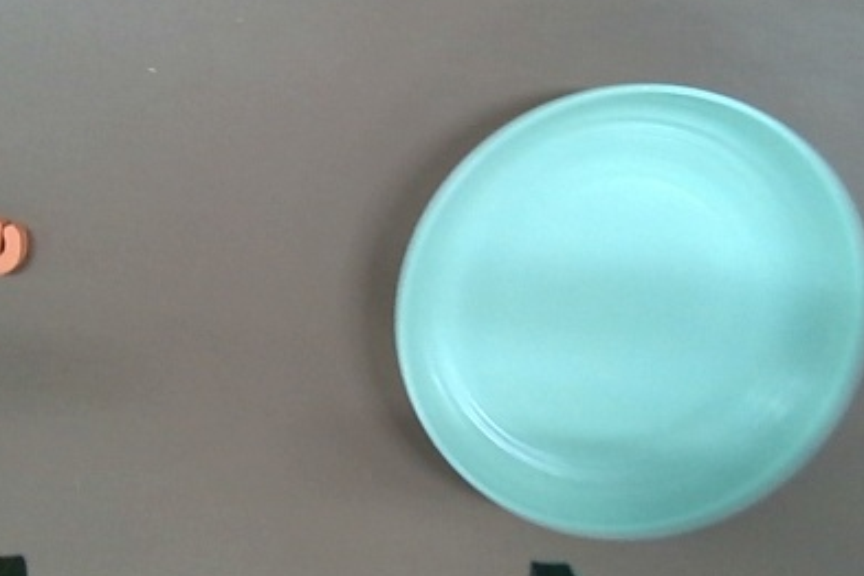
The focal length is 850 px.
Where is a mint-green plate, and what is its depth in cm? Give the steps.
Pixel: (636, 297)
Edges: (467, 478), (803, 142)
Size in the image = sqrt((803 - 467)^2 + (478 - 142)^2) = 475 px
True size: about 19.8 cm
Depth = focal length * true size / size in the image = 850 * 19.8 / 475 = 35.4 cm
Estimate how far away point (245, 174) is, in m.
0.377
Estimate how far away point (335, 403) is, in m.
0.399
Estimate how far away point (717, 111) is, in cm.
34.5
